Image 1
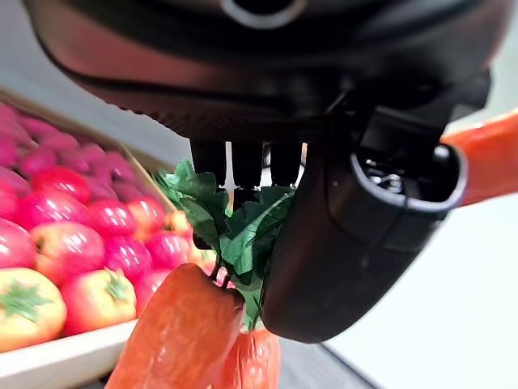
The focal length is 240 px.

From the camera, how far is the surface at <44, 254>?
About 25.5 centimeters
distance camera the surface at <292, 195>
About 10.2 centimeters
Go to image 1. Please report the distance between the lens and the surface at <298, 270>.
About 7.3 centimeters
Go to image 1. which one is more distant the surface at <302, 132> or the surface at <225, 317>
The surface at <225, 317>
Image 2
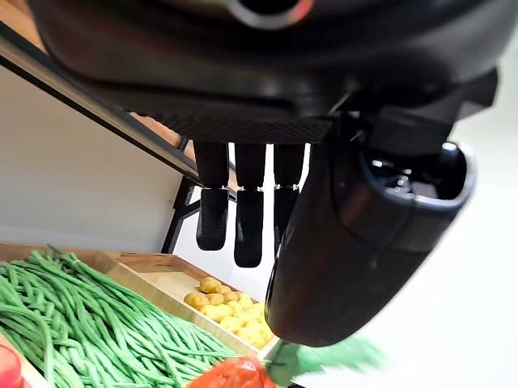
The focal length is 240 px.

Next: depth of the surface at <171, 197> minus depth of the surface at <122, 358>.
About 75.7 centimeters
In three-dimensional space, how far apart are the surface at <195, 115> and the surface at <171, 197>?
About 116.6 centimeters
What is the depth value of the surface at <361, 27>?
About 4.0 centimeters
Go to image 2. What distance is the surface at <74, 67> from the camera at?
About 4.9 centimeters
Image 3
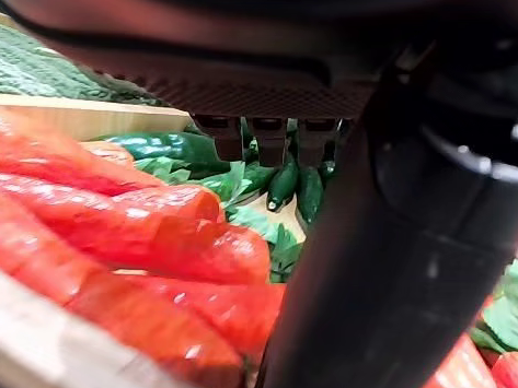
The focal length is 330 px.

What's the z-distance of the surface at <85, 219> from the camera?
About 14.7 centimeters
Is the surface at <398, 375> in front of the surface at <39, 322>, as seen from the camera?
Yes
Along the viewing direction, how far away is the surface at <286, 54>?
About 5.5 centimeters
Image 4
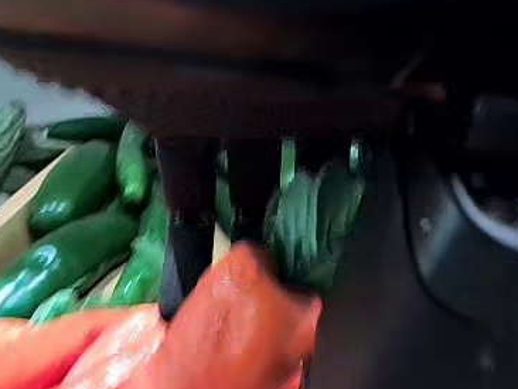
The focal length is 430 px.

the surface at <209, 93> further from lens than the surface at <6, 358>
No
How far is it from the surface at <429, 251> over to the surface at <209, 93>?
About 3.8 centimeters
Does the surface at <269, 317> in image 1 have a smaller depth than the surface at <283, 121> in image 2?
No
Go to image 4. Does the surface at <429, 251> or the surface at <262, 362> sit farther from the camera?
The surface at <262, 362>
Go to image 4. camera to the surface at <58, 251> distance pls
About 28.3 centimeters
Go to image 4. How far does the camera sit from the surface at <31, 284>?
About 25.9 centimeters
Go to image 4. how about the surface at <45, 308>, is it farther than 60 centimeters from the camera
No
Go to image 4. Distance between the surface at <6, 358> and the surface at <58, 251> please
About 12.3 centimeters
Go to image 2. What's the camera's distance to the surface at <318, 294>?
About 7.6 centimeters
